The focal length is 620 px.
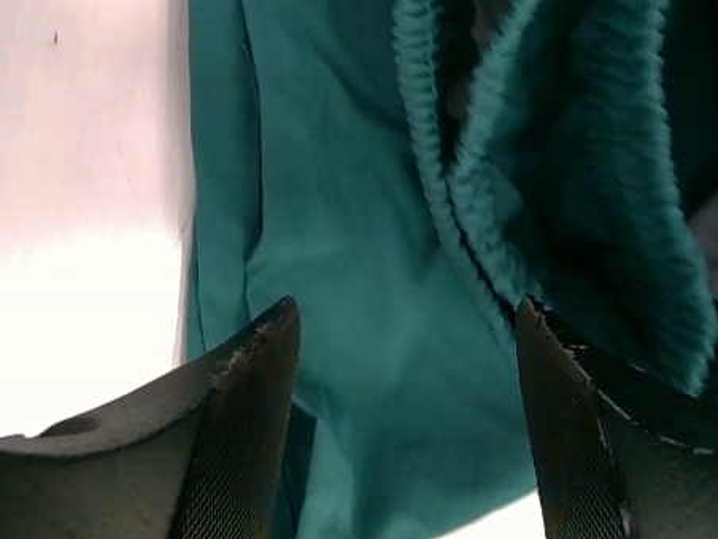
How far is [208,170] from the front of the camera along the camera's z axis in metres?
0.177

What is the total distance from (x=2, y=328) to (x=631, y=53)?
0.188m

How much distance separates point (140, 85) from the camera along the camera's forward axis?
6.43 inches

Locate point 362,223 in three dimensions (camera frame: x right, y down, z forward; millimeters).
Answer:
(1, -16, 202)

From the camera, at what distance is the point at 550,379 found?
10.8cm

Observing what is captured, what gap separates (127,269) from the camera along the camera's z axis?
0.176m

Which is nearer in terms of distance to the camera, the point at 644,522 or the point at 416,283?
the point at 644,522

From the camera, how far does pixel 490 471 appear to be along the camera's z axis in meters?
0.239

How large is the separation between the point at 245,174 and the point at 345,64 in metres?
0.046

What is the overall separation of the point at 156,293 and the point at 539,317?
0.367ft

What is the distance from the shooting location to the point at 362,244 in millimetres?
203

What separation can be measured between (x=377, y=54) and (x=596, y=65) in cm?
7.0

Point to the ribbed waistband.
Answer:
[661,134]

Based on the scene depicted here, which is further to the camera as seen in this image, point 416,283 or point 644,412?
point 416,283

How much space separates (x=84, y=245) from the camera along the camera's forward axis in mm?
169

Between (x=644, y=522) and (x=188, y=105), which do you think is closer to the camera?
(x=644, y=522)

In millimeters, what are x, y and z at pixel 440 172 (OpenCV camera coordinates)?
(23, -28, 173)

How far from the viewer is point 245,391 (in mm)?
103
